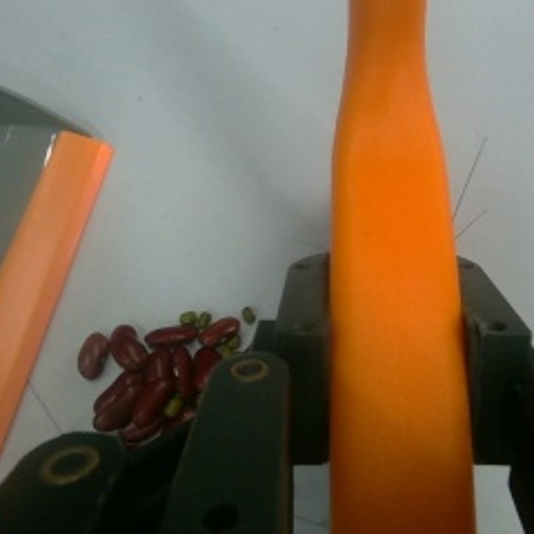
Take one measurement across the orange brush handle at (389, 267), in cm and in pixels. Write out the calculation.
Physical size ≈ 2.3 cm
Edge pixels: (329, 269), (453, 265)
Size in the image = sqrt((453 - 329)^2 + (269 - 265)^2) = 124 px
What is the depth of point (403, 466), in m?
0.073
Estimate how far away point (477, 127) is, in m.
0.179
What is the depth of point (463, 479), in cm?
7.3
